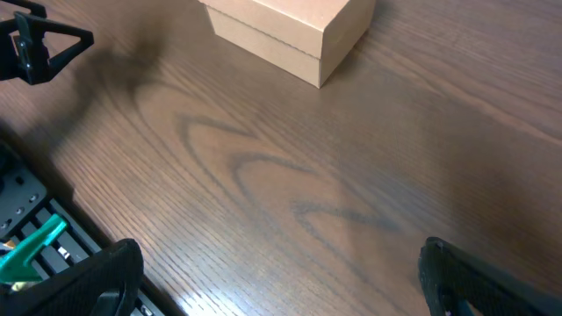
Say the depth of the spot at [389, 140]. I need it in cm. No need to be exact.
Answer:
approximately 34 centimeters
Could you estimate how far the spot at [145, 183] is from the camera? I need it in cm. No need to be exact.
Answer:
approximately 35 centimeters
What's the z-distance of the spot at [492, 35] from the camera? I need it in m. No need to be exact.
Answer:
approximately 0.39 meters
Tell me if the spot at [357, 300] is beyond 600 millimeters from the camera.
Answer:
no
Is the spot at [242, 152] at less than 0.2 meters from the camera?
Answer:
no
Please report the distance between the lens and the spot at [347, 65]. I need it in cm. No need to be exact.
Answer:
approximately 39 centimeters
